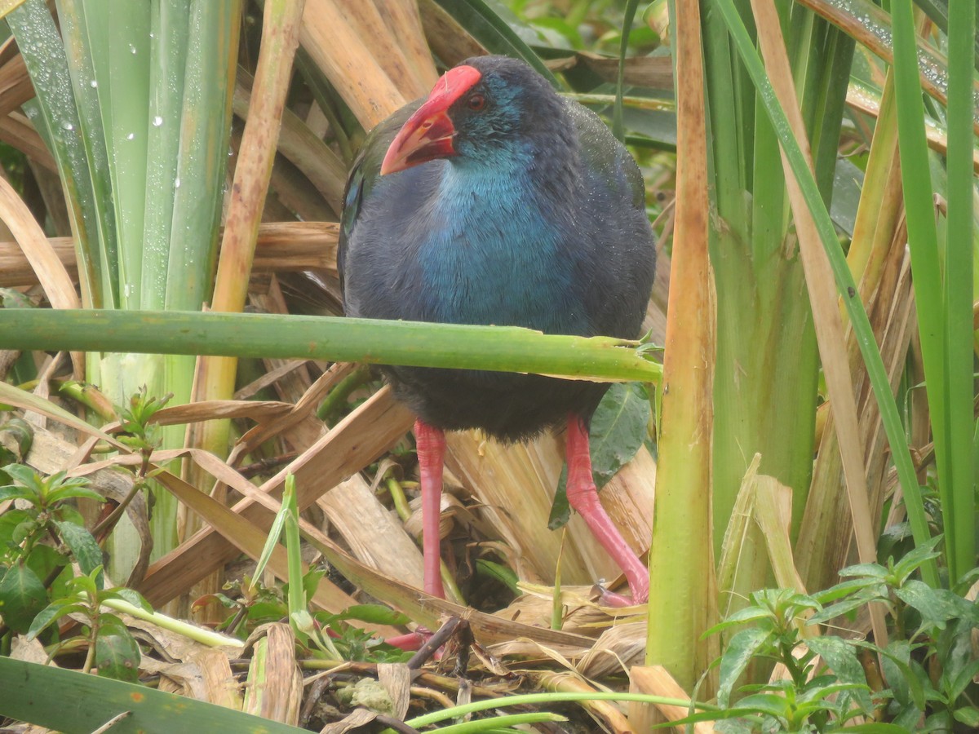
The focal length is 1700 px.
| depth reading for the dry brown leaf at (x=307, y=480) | 30.5 in |
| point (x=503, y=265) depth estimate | 29.7 in |
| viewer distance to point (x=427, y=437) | 33.3 in |
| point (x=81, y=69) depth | 33.0 in |
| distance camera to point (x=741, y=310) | 25.5 in |
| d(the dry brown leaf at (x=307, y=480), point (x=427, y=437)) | 3.5 in |
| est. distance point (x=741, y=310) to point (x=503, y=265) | 5.5 in |
